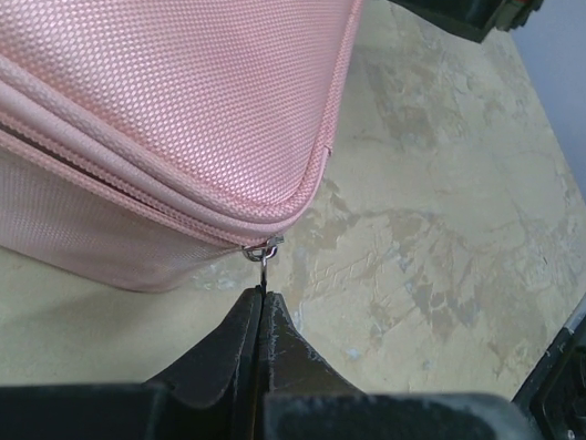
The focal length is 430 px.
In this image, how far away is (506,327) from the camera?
0.369m

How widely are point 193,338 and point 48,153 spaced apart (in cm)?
12.3

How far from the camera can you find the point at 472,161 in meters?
0.422

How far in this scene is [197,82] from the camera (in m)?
0.113

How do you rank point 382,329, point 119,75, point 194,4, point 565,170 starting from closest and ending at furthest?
1. point 119,75
2. point 194,4
3. point 382,329
4. point 565,170

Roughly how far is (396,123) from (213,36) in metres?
0.260

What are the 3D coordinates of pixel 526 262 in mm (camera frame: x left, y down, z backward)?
(-233, 42, -429)

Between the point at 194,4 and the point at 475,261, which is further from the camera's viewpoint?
the point at 475,261

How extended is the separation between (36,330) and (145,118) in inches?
4.18

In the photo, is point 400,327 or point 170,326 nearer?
point 170,326

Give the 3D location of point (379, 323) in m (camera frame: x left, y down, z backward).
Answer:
(-0.055, 0.065, -0.273)

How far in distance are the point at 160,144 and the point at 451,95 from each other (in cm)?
40.0

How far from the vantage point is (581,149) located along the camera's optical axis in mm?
604

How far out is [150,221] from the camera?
114 mm

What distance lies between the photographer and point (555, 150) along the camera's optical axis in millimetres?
589

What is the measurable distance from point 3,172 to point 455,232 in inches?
13.10

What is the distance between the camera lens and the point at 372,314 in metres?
0.272

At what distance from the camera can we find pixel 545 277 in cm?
44.6

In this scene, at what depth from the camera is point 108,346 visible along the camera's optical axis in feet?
0.561

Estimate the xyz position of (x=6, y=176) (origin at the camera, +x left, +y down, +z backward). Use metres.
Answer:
(0.071, -0.011, -0.105)

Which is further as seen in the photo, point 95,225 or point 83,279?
point 83,279

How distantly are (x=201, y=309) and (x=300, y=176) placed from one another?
98 mm

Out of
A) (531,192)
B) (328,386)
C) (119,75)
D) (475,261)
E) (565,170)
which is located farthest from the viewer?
(565,170)
